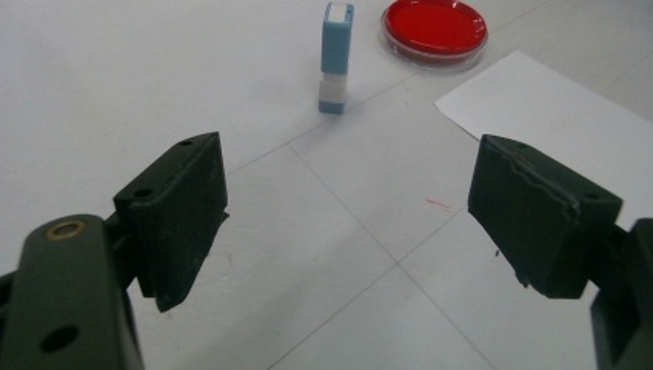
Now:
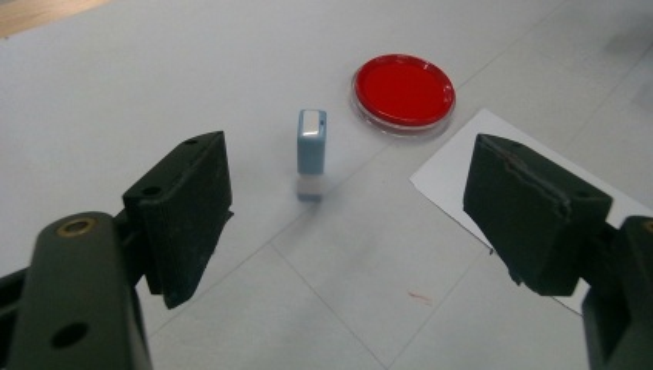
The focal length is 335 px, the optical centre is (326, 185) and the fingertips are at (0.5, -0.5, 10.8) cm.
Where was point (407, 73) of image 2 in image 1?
[437, 10]
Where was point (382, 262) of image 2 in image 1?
[400, 170]
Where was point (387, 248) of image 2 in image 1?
[406, 159]
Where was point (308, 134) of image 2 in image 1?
[334, 21]
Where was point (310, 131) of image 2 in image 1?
[336, 19]
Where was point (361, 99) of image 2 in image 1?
[390, 30]
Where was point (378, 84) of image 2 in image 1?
[408, 18]
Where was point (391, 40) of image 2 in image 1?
out of view
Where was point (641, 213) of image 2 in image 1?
out of view
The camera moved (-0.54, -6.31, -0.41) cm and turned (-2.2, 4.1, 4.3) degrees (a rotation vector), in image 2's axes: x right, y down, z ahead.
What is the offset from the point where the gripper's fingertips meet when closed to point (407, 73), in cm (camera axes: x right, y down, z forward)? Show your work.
Same point in image 1: (437, 10)
Lens distortion: small
Without the rotation = (437, 10) rotated by (2.2, -4.1, -4.3) degrees = (399, -10)
Parallax in y = -10 - 73 = -83 px
Pixels from centre = -10 - 185 = -195 px
Depth = (focal length * move down - pixels from centre * move ahead) / parallax = (335 * (-6.31) - (-195) * (-0.41)) / (-83) = (-2113.85 - 79.95) / (-83) = -2193.8 / (-83) = 26.4 cm
Right of the camera = (x - centre x) * depth / focal length = (407 - 326) * 26.4 / 335 = 6.4 cm
Down from the camera = (y - centre y) * depth / focal length = (73 - 185) * 26.4 / 335 = -8.8 cm
Offset = (right, down, depth) - fingertips = (6.4, -8.8, 26.4) - (0.5, -0.5, 10.8) = (5.9, -8.3, 15.6) cm
If I closed now, would that point be between the fingertips? no
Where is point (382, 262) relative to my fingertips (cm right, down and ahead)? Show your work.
Same point in image 1: (400, 170)
Lens distortion: small
Without the rotation = (400, 170) rotated by (2.2, -4.1, -4.3) degrees = (374, 153)
Parallax in y = 153 - 262 = -109 px
Pixels from centre = 153 - 185 = -32 px
Depth = (focal length * move down - pixels from centre * move ahead) / parallax = (335 * (-6.31) - (-32) * (-0.41)) / (-109) = (-2113.85 - 13.12) / (-109) = -2126.97 / (-109) = 19.5 cm
Right of the camera = (x - centre x) * depth / focal length = (382 - 326) * 19.5 / 335 = 3.3 cm
Down from the camera = (y - centre y) * depth / focal length = (262 - 185) * 19.5 / 335 = 4.5 cm
Offset = (right, down, depth) - fingertips = (3.3, 4.5, 19.5) - (0.5, -0.5, 10.8) = (2.8, 5.0, 8.7) cm
If I closed now, would that point be between the fingertips? no
